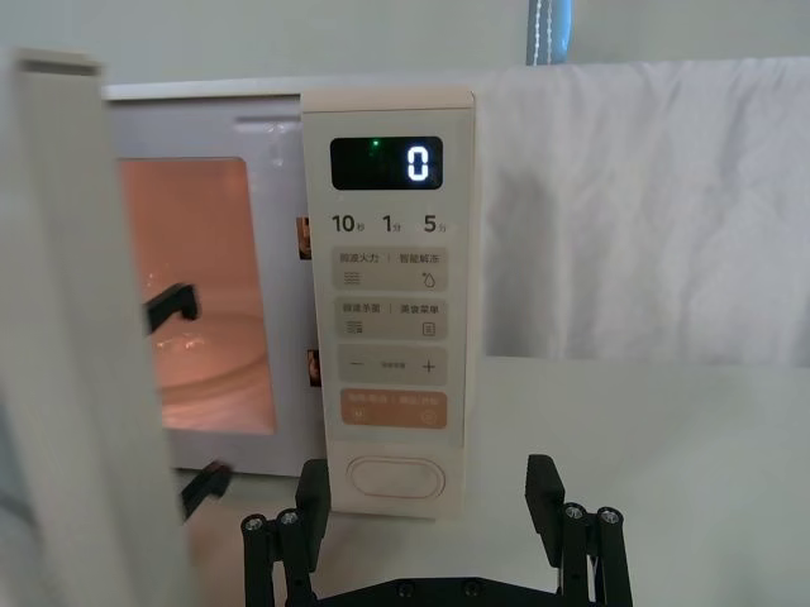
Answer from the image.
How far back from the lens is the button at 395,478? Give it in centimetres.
29.5 cm

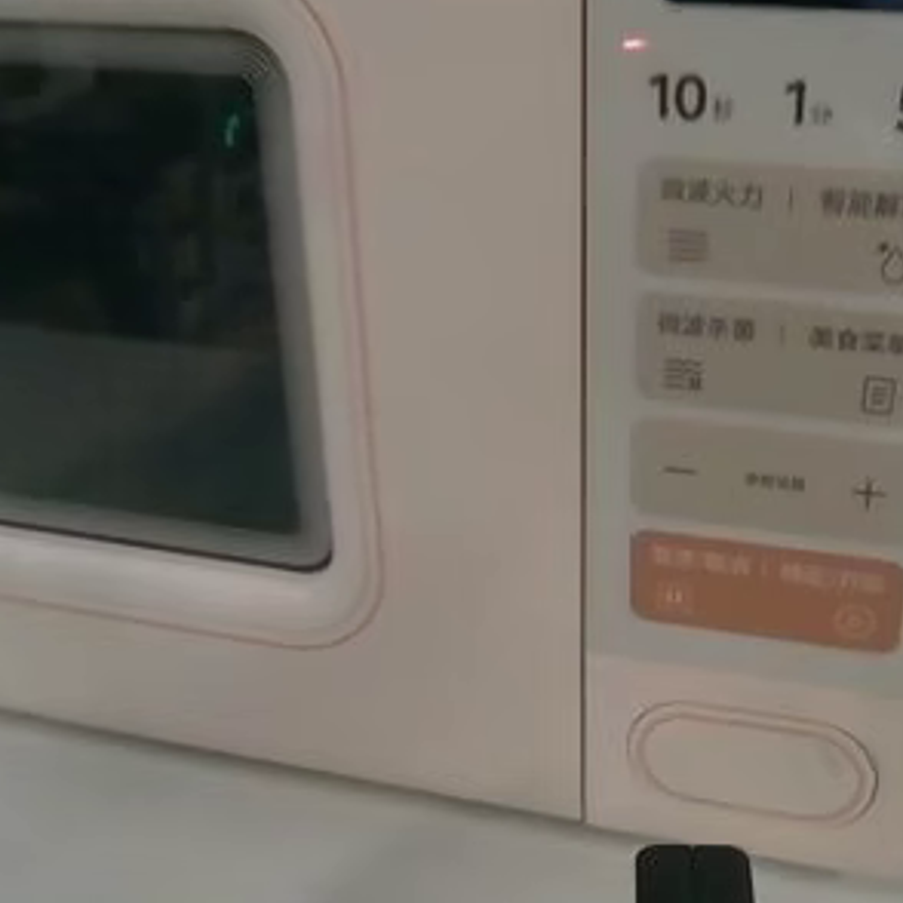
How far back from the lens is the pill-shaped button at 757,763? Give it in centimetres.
28.4 cm

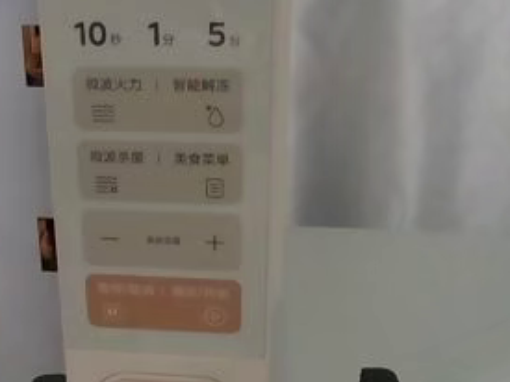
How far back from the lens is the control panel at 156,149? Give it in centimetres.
26.0 cm

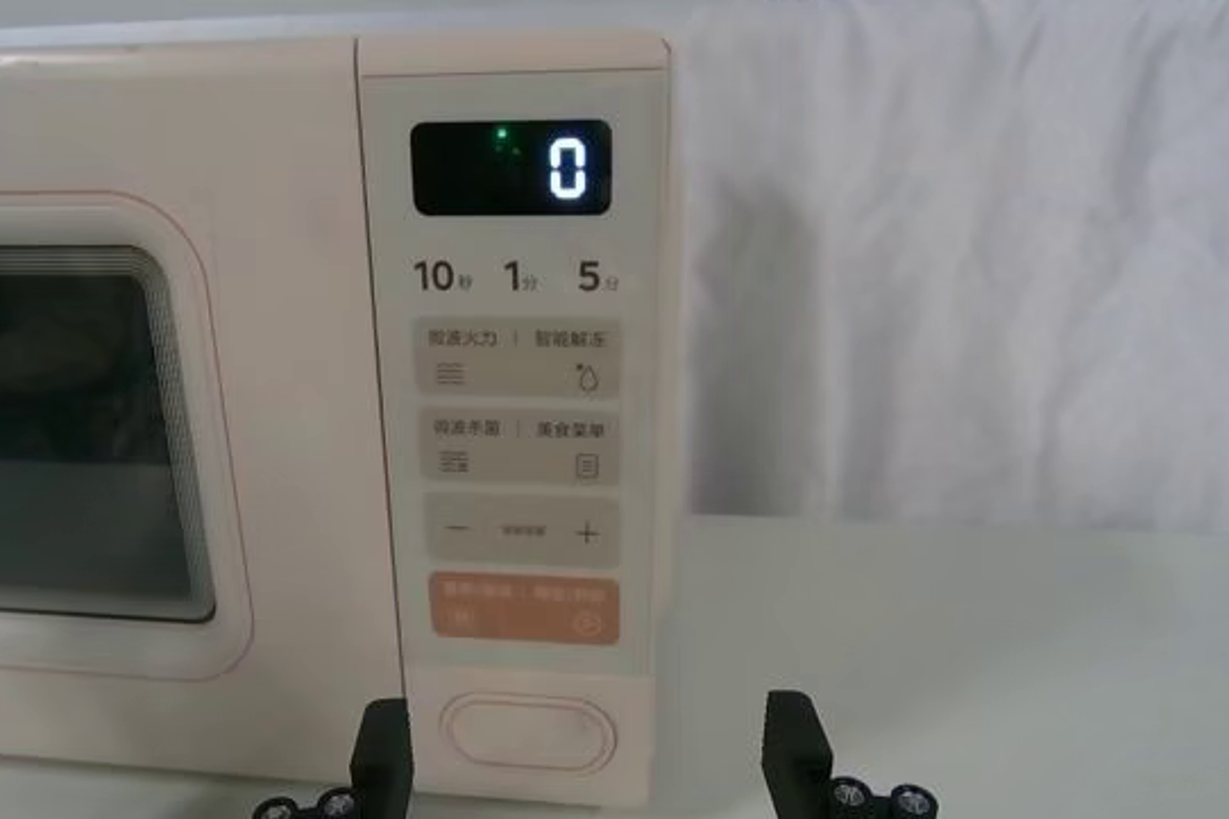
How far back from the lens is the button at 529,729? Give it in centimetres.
29.4 cm

